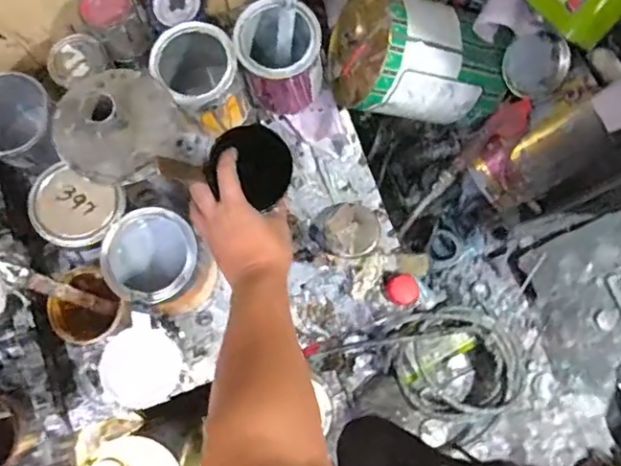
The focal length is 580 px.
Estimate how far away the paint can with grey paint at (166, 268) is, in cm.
70.8
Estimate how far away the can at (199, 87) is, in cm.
77.0
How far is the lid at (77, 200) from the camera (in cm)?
66.1
